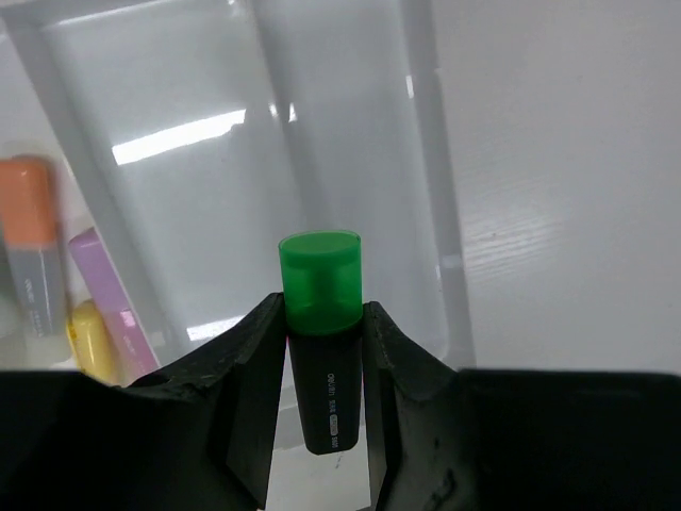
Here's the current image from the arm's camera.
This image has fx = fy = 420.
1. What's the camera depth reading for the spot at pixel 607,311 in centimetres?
Around 33 centimetres.
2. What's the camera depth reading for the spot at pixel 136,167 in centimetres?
Around 23 centimetres.
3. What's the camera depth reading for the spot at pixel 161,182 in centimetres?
Around 23 centimetres.
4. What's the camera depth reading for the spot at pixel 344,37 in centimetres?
Around 22 centimetres.
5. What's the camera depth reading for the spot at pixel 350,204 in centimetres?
Around 26 centimetres.
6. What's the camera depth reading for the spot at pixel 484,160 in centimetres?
Around 26 centimetres.
